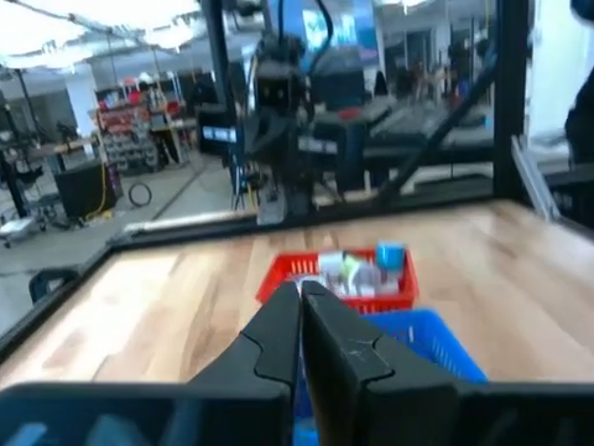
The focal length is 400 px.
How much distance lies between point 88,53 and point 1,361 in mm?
4808

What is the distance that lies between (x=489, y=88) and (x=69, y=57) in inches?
190.59

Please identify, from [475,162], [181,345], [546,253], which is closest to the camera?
[181,345]

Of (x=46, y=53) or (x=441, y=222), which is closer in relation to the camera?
(x=441, y=222)

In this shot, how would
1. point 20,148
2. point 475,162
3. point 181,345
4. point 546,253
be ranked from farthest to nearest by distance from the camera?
point 20,148, point 475,162, point 546,253, point 181,345

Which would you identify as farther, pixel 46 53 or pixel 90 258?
pixel 46 53

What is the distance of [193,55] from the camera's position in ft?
14.985

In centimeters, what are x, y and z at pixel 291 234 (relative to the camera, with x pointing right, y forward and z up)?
(-1.1, 70.4, -2.1)

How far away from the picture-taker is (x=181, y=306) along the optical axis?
50.8 centimetres

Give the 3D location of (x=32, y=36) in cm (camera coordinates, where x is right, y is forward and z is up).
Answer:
(-287.7, 411.5, 203.2)

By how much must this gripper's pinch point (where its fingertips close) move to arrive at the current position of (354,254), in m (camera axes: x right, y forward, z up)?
(0.062, 0.346, -0.015)

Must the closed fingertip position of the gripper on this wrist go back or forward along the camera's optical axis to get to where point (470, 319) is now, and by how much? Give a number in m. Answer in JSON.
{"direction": "forward", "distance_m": 0.304}

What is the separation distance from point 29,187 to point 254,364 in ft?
15.390

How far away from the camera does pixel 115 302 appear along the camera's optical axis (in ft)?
1.759

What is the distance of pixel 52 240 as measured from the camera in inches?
138.10

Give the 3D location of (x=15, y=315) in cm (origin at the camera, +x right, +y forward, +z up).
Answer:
(-169.5, 225.6, -55.6)

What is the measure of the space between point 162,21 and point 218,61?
3951mm

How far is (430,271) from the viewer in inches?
20.36

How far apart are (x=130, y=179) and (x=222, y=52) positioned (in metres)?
4.034

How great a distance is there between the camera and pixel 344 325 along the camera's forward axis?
7.9cm

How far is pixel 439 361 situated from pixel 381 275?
0.128 metres

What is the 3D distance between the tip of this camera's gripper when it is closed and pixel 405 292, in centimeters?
30.7

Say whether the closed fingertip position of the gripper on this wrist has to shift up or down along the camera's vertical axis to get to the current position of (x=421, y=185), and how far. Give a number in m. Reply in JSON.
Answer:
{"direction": "up", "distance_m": 0.097}

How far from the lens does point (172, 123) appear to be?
4681mm

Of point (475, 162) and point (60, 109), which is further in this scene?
point (60, 109)

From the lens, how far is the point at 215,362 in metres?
0.063

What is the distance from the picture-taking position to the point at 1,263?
3120 mm
